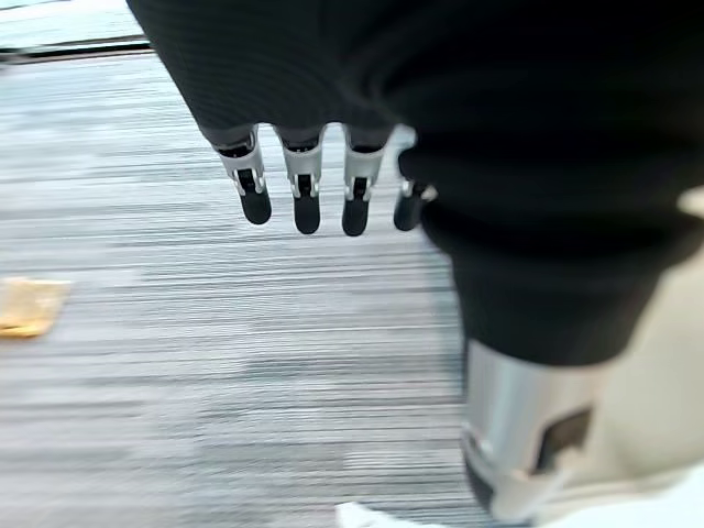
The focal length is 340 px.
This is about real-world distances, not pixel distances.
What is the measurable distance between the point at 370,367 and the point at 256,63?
453 mm

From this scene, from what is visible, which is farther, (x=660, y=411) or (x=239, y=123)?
(x=660, y=411)

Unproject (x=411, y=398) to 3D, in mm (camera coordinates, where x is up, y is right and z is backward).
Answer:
(-156, 72, -472)

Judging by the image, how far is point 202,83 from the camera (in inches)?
3.08

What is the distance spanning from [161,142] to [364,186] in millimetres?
794

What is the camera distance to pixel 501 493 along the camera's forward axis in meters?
0.137

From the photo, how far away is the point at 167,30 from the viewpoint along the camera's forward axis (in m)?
0.062

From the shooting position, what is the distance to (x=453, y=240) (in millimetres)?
63

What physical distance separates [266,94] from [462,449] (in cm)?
46.7

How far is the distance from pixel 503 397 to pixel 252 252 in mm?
550

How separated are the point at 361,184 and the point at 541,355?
0.116 metres

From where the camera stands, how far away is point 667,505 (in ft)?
0.727

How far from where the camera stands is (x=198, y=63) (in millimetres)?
71

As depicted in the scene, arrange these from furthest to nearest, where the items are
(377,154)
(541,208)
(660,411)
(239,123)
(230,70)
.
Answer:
(660,411) > (377,154) > (239,123) > (230,70) > (541,208)

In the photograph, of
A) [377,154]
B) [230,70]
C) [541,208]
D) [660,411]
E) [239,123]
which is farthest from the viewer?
[660,411]

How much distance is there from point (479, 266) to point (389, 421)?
0.432m

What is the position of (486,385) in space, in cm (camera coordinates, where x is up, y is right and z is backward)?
(-3.3, 4.2, -11.3)

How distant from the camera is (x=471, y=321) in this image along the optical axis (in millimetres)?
72

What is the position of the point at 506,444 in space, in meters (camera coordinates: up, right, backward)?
(-0.057, 0.053, -0.124)

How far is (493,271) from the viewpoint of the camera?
0.060 m

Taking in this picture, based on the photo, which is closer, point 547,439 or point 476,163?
point 476,163

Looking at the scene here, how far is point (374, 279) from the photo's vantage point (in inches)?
22.75

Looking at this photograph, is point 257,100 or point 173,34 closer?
point 173,34
